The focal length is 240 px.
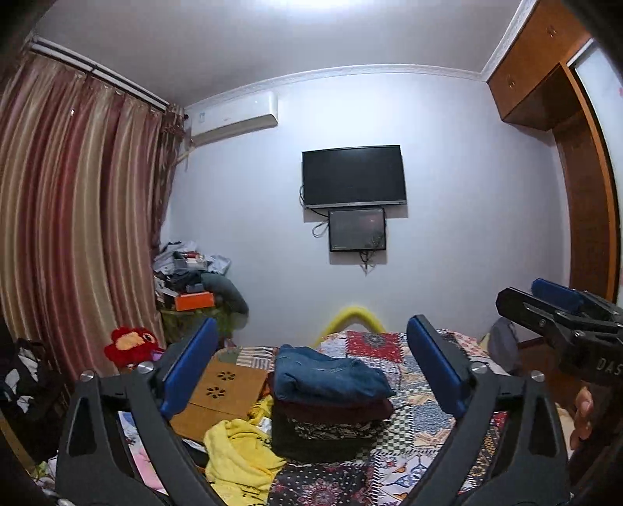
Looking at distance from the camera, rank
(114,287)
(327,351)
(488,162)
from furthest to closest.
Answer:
(488,162), (114,287), (327,351)

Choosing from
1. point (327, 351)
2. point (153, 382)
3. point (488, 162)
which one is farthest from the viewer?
point (488, 162)

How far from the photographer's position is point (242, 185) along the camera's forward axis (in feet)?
6.01

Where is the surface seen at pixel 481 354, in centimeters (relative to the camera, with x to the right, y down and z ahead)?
(71.5, 43.4, 75.8)

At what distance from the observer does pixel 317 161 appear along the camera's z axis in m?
1.63

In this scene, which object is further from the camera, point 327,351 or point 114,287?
point 114,287

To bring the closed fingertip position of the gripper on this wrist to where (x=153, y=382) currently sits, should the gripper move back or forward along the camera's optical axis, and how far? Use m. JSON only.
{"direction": "back", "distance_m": 0.059}

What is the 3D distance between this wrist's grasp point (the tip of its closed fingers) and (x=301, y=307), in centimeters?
167.8

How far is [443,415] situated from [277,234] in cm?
156.9

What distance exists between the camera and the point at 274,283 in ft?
5.90

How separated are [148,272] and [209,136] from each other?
1.28 metres

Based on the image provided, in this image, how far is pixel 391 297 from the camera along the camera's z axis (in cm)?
162.9

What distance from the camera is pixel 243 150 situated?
1.82m

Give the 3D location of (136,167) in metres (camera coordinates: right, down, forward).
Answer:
(-1.393, -0.672, 1.441)

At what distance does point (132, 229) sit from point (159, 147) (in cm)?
82.6

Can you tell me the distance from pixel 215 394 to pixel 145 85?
234.1cm

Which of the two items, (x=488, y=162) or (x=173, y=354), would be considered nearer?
(x=173, y=354)

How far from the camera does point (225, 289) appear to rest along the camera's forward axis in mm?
1653

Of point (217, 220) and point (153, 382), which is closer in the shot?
point (153, 382)

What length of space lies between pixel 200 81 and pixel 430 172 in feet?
6.77

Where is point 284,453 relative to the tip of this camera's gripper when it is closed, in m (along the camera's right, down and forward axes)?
(-0.064, 0.430, 0.272)

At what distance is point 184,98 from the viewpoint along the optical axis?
1.73m

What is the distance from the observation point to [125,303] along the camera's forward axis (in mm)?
1283

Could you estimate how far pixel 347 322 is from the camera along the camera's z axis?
1677mm

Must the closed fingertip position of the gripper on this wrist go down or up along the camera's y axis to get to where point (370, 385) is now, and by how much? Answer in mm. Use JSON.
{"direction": "down", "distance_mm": 230}

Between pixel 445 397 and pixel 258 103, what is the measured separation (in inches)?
81.50

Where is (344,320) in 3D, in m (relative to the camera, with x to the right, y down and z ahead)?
(0.232, 0.504, 1.681)
